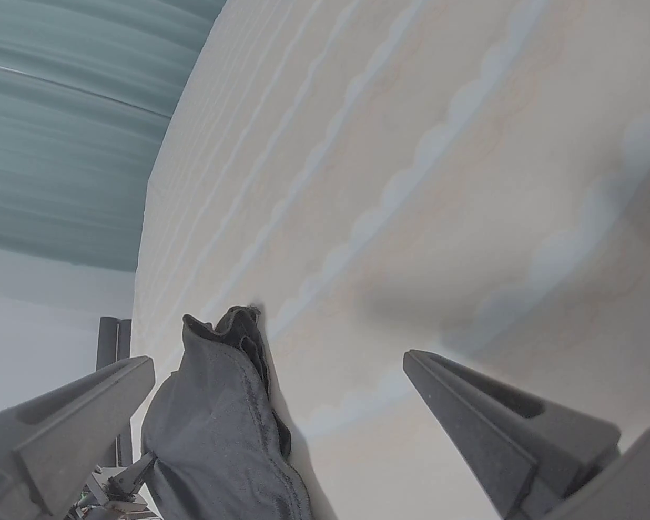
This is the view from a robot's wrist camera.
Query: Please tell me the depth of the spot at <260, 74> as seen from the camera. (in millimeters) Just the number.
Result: 300
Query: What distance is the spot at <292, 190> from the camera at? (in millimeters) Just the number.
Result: 213
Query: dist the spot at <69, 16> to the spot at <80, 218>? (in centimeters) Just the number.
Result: 136.2
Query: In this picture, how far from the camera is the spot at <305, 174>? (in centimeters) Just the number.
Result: 20.2
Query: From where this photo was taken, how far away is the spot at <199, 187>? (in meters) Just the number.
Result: 0.415
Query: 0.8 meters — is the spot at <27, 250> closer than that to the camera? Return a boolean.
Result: False
